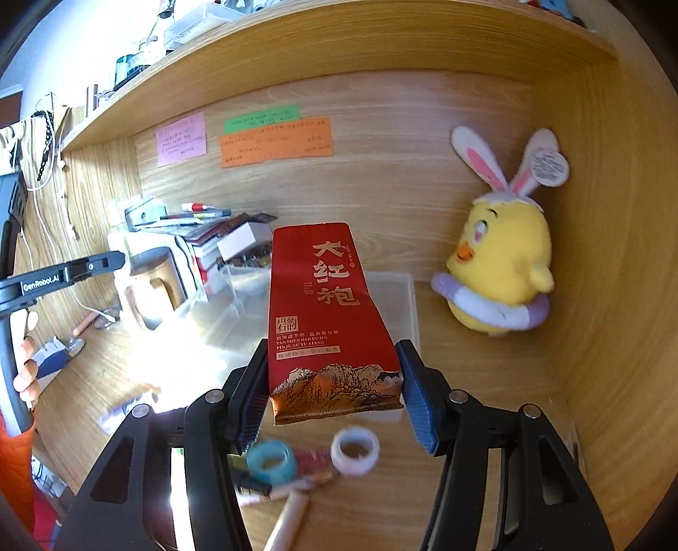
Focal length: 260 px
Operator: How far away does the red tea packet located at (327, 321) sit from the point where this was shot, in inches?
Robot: 4.6 inches.
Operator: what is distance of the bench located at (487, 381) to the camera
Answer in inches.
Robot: 9.4 inches.
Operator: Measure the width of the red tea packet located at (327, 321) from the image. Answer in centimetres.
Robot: 5.2 centimetres.
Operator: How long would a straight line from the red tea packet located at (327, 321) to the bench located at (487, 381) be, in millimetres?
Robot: 228 millimetres.
